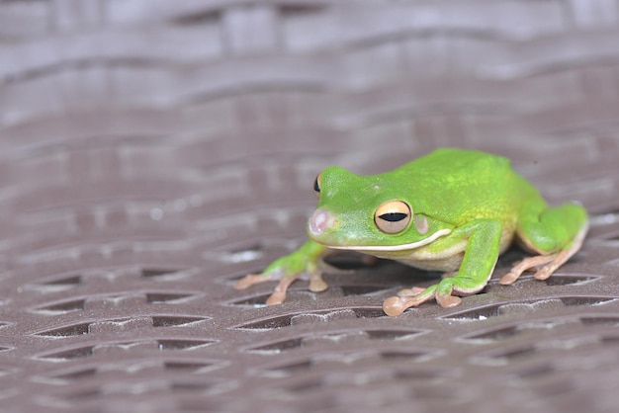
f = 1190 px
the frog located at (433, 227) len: 8.0 cm
